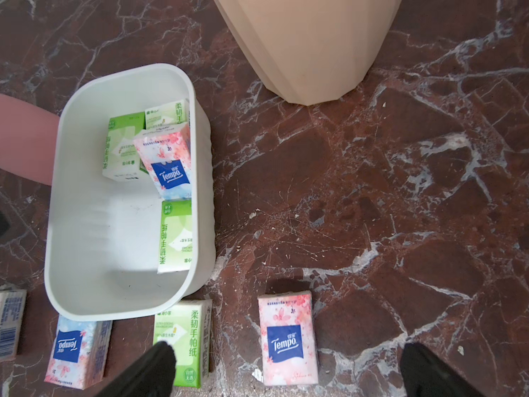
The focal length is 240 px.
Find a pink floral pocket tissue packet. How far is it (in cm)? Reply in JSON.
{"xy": [286, 329], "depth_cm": 22.6}
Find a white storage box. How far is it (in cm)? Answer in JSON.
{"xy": [104, 282], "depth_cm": 28.3}
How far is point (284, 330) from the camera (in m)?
0.23
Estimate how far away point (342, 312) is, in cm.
24.9
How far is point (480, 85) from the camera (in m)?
0.27
